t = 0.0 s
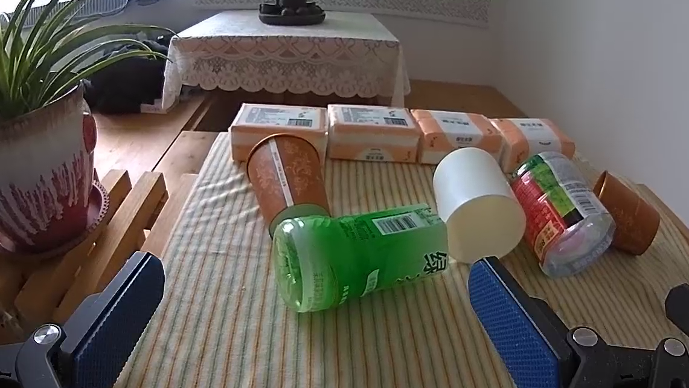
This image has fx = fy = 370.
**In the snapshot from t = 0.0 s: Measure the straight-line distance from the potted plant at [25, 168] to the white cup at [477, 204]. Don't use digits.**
Thirty-six centimetres.

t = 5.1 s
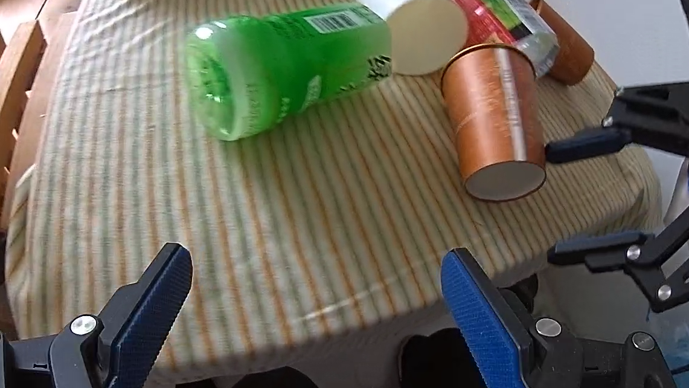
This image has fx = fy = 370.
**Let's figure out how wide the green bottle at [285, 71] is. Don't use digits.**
Six centimetres.

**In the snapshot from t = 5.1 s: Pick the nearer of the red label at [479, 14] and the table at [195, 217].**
The table.

